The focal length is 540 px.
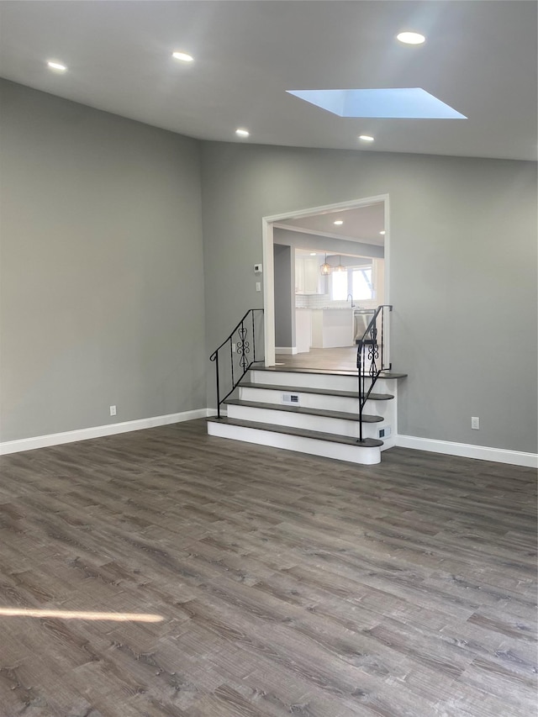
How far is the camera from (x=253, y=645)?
2125 mm

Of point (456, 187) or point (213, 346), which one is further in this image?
point (213, 346)

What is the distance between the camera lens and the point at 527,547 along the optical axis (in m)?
3.03

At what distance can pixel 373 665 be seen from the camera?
1999 mm

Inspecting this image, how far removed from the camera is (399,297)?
5.42m

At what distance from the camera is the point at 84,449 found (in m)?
5.60

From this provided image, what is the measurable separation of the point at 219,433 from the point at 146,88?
141 inches

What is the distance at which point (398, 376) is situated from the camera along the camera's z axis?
17.2 feet

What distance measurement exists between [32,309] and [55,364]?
62 centimetres

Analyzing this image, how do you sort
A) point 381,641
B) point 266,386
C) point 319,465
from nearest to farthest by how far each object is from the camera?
1. point 381,641
2. point 319,465
3. point 266,386

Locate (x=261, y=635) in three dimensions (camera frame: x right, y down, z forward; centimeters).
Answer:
(-3, 114, 220)

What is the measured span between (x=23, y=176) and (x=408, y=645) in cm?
540

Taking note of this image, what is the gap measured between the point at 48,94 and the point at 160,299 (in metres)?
2.53

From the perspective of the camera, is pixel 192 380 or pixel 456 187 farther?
pixel 192 380

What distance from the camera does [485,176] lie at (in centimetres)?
476

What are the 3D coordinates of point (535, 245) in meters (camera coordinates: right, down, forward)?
(2.24, -0.96, 4.52)

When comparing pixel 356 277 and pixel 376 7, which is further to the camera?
pixel 356 277

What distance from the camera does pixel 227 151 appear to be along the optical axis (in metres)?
6.93

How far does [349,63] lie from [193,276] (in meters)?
4.44

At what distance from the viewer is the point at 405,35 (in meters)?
2.56

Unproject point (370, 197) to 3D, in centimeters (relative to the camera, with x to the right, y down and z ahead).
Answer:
(105, -167, 557)

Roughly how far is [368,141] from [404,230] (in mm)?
950

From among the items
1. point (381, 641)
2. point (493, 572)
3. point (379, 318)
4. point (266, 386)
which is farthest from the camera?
point (379, 318)
